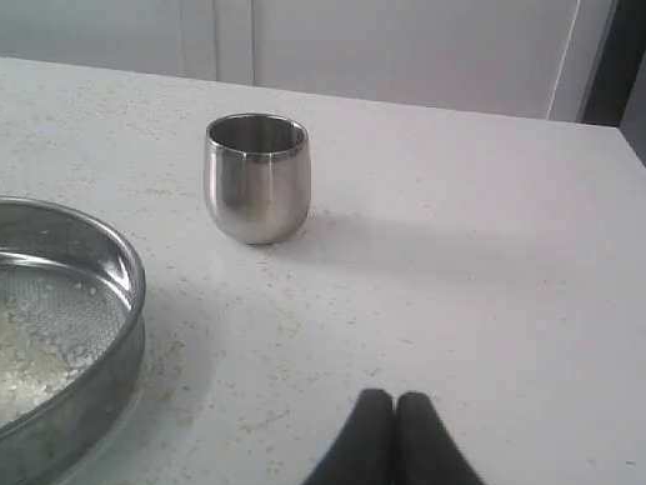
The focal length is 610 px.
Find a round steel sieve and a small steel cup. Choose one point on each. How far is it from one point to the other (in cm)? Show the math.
Round steel sieve: pixel (53, 351), depth ≈ 34.4 cm
Small steel cup: pixel (256, 175), depth ≈ 41.0 cm
Difference across the image ≈ 14.6 cm
Depth difference = 41.0 - 34.4 = 6.6 cm
Straight-line distance = √(difference across the image² + depth difference²) = √(14.6² + 6.6²) = 16.0 cm
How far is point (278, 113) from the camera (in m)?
0.669
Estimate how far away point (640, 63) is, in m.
1.038
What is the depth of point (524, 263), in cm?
46.9
